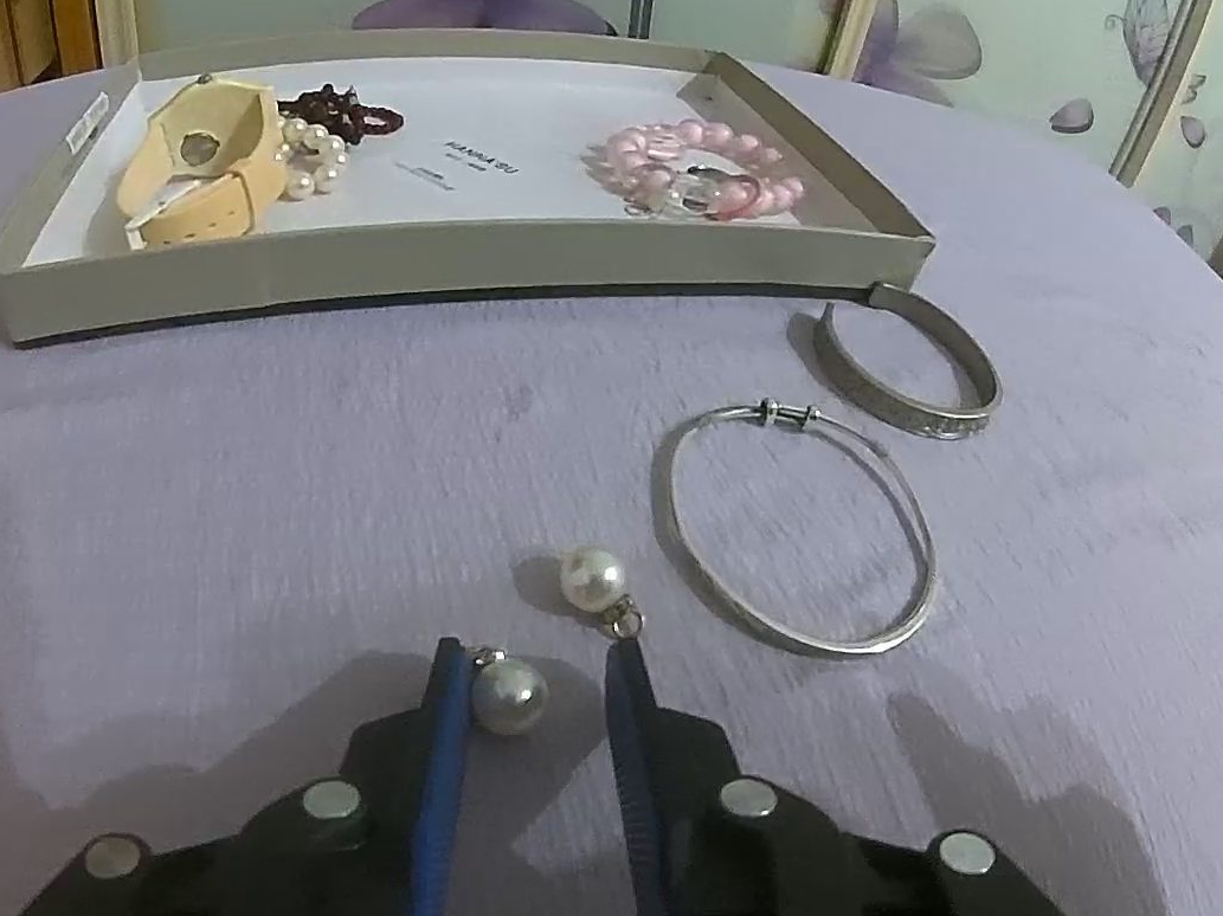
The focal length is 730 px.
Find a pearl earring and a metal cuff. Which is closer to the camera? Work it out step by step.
Pearl earring: pixel (506, 694), depth ~ 12.0 cm
Metal cuff: pixel (881, 400), depth ~ 18.8 cm
Comparison: 12.0 < 18.8
Closer: pearl earring
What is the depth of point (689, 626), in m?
0.141
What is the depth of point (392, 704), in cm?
12.3
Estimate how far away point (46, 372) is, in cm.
16.2
